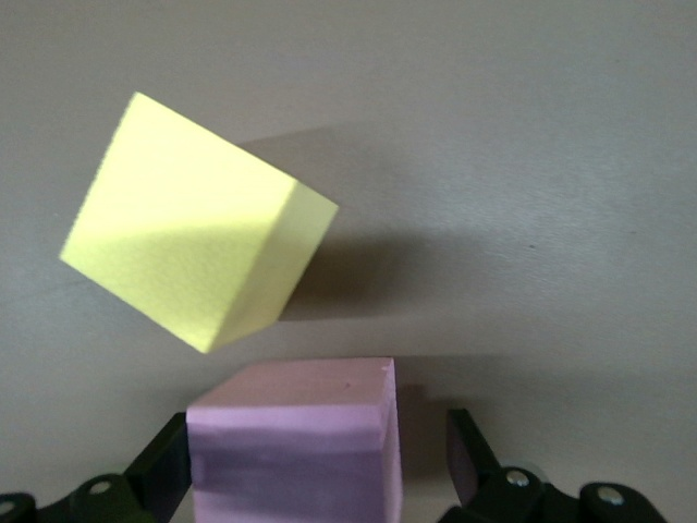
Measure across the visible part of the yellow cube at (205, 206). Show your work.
True size ≈ 6.0 cm
Endpoints: (145, 314), (238, 148)
Size in the image = √((238 - 145)² + (314 - 148)²) = 190 px
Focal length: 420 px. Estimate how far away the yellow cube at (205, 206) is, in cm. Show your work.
Depth = focal length × true size / size in the image = 420 × 6.0 / 190 = 13.3 cm
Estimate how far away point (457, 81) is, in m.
0.171
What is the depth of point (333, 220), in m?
0.182
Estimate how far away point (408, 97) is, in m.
0.175
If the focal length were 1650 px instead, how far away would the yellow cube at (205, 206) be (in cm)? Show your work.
Depth = focal length × true size / size in the image = 1650 × 6.0 / 190 = 52.1 cm
